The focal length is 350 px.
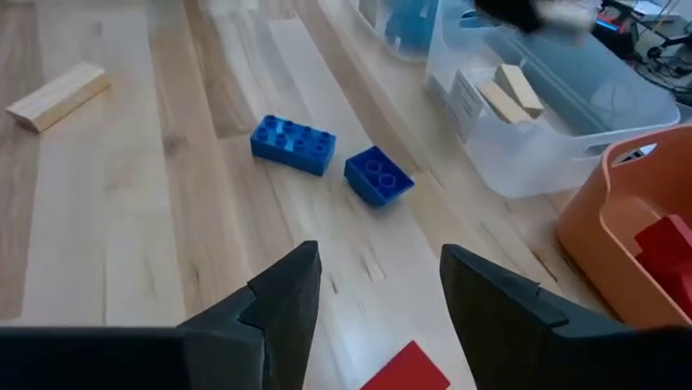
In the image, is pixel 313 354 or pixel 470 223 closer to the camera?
pixel 313 354

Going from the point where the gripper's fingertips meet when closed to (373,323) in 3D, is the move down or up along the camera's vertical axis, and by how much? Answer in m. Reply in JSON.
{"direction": "down", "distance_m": 0.064}

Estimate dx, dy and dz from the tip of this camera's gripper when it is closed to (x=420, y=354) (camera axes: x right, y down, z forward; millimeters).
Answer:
(28, 70, 89)

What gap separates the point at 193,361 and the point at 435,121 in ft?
1.145

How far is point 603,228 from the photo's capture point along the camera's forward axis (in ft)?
0.780

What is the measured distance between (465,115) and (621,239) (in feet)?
0.556

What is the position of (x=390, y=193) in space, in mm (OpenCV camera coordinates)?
(30, -4, 271)

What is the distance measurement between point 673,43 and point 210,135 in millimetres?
3326

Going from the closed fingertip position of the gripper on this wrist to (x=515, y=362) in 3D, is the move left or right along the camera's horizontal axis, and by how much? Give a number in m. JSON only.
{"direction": "right", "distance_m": 0.020}

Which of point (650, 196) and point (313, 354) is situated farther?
point (650, 196)

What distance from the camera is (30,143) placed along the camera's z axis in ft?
0.912

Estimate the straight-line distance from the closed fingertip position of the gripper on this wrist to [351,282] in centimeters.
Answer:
14.2

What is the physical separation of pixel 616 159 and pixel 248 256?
293 mm

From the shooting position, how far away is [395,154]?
0.324 m

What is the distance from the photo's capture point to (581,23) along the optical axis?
22.4cm

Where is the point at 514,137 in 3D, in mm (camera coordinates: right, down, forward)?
(125, -47, 270)

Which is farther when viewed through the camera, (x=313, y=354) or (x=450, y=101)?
(x=450, y=101)

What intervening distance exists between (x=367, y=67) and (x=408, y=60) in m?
0.056

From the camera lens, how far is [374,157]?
0.288 meters

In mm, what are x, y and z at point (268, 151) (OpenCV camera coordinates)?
(-69, -39, 291)

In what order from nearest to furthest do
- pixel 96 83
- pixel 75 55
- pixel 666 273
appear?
1. pixel 666 273
2. pixel 96 83
3. pixel 75 55

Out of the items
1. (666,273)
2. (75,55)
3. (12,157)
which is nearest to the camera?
(666,273)

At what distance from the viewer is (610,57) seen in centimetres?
32.2

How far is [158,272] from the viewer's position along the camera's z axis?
0.231 meters

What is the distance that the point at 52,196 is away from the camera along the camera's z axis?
25.3 centimetres

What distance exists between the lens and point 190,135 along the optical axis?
304 millimetres

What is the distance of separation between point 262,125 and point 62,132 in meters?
0.165
